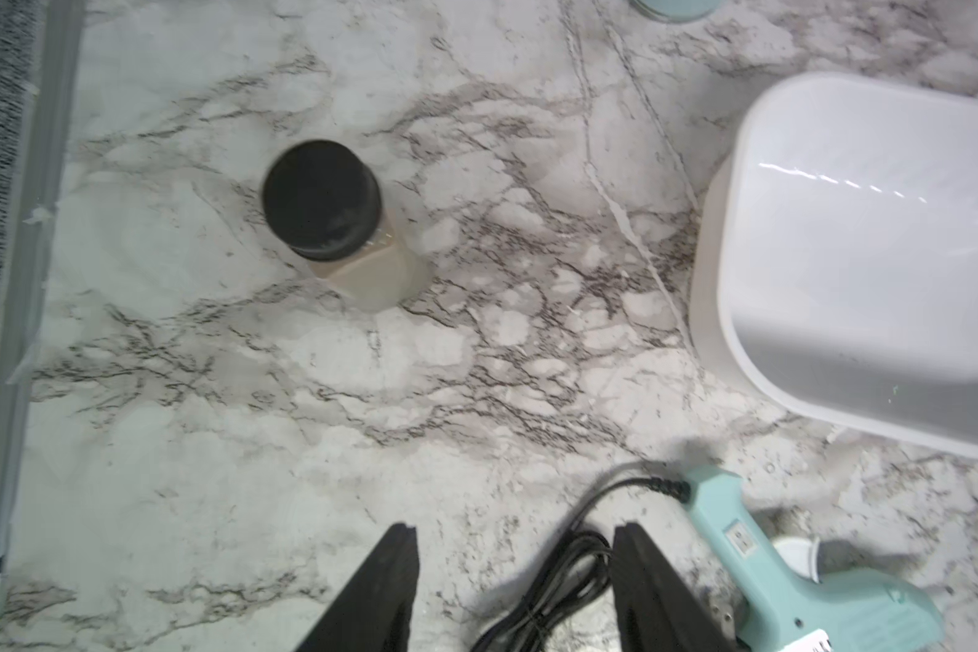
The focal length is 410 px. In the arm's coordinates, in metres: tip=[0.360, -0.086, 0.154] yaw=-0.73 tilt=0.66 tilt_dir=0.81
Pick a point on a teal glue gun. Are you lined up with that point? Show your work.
Teal glue gun: pixel (845, 623)
Spot straight below the gripper: (502, 452)
Offset right in the picture ~ 0.171 m
Offset up in the picture ~ -0.075 m
Picture right, in the arm's axes = (cos(yaw), sin(yaw)) = (cos(-0.73), sin(-0.73)) = (0.745, -0.667)
Picture up, in the arm's axes = (-sin(yaw), cos(yaw)) = (0.667, 0.745)
Move = offset right * picture right + offset up * picture up = 0.171 * (0.745, -0.667) + (-0.075) * (0.667, 0.745) = (0.077, -0.170) m
Goal = tip + move = (0.360, -0.086) + (0.077, -0.170) = (0.437, -0.256) m
Distance to move = sqrt(0.077**2 + (-0.170)**2) = 0.187 m
Lined up (within 0.02 m)? 0.187 >= 0.02, so no
